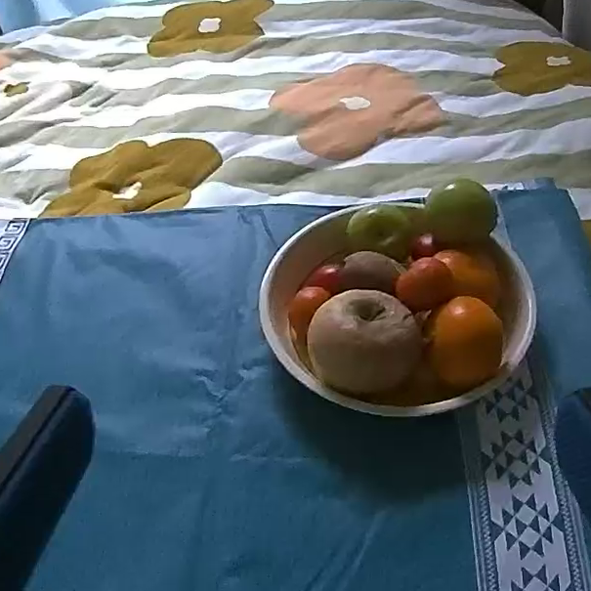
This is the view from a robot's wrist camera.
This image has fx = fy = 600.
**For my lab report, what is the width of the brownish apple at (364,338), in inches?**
Maybe 2.9 inches.

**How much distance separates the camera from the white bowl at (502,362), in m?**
It's about 0.385 metres away.

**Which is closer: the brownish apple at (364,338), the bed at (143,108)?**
Closer: the brownish apple

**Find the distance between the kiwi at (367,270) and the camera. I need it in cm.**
41.6 centimetres, roughly.

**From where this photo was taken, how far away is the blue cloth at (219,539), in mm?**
About 326 millimetres from the camera.

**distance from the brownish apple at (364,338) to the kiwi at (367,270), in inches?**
I get 2.8 inches.

